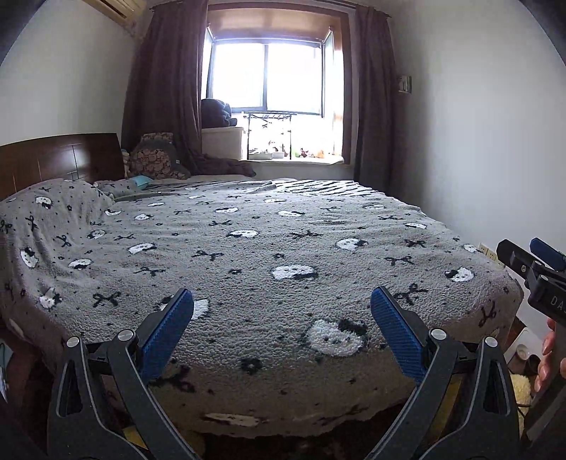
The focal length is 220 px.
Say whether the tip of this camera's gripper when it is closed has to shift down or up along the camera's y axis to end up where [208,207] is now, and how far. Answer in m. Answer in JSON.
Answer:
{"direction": "up", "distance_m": 0.121}

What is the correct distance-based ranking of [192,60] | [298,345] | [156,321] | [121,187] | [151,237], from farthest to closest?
[192,60]
[121,187]
[151,237]
[298,345]
[156,321]

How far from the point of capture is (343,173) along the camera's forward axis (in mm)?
1958

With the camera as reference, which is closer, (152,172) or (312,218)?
(312,218)

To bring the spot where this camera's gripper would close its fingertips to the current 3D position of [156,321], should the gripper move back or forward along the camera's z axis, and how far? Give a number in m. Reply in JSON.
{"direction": "back", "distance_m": 0.055}

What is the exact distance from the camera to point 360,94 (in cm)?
164.8

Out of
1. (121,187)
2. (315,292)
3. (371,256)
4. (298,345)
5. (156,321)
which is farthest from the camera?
(121,187)

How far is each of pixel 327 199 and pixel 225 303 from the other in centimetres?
76.7

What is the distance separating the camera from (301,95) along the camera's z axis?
7.680 ft

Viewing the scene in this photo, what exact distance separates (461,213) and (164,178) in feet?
7.64

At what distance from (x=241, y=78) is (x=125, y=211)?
220.6 centimetres

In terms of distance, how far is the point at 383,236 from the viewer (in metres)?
0.63

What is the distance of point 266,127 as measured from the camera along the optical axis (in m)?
2.08

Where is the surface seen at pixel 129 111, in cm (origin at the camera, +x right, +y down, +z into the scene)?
(-140.9, -106.1, 140.8)

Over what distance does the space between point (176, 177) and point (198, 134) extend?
412mm

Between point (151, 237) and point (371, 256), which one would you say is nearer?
point (371, 256)

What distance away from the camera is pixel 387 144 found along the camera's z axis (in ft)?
5.66

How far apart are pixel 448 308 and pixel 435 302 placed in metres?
0.03

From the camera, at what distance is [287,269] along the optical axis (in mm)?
467

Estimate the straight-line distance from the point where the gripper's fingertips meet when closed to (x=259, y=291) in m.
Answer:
0.28

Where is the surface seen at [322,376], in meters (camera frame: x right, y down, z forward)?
(0.053, 0.206, 0.248)

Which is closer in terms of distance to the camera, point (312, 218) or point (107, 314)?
point (107, 314)

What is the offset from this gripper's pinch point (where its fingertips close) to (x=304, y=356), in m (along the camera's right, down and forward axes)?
(0.029, 0.143, 0.132)

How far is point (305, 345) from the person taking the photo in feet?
0.91

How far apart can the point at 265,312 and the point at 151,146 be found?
5.886ft

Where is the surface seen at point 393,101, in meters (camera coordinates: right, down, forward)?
(1.052, -1.209, 1.638)

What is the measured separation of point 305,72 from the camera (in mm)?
2238
